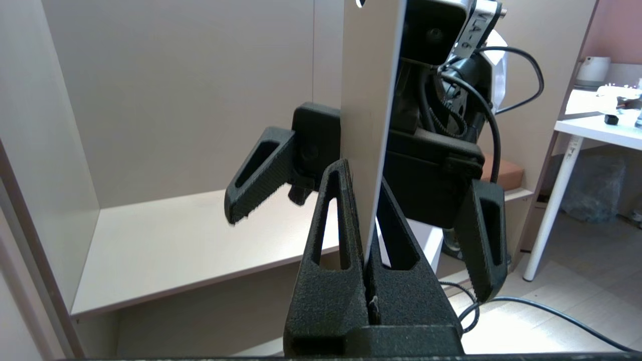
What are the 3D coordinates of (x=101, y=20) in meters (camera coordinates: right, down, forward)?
(-0.566, -0.419, 0.838)

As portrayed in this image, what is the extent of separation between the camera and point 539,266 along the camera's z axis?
56.61 inches

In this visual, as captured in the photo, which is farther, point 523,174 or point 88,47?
point 523,174

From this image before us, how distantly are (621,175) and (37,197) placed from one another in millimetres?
2446

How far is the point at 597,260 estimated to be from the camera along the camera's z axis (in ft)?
4.970

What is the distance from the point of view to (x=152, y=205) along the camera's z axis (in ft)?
3.373

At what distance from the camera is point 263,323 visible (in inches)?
41.18

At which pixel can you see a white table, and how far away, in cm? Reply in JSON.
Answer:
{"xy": [597, 128], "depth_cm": 111.1}

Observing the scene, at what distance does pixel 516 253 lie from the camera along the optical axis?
1.366 meters

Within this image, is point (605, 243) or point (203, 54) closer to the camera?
point (203, 54)

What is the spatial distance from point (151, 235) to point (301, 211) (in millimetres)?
432

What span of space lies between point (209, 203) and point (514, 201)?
1178mm

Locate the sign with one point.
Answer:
(373,100)

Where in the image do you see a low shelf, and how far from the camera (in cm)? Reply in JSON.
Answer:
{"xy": [176, 236], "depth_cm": 88.9}

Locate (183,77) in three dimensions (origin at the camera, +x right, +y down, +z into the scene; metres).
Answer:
(-0.405, -0.312, 0.964)

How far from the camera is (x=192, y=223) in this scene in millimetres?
947

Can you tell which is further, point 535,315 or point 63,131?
point 535,315

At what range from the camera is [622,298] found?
128.9 centimetres

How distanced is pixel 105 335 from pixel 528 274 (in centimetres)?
150.0

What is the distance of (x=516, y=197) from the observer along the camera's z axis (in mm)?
1222
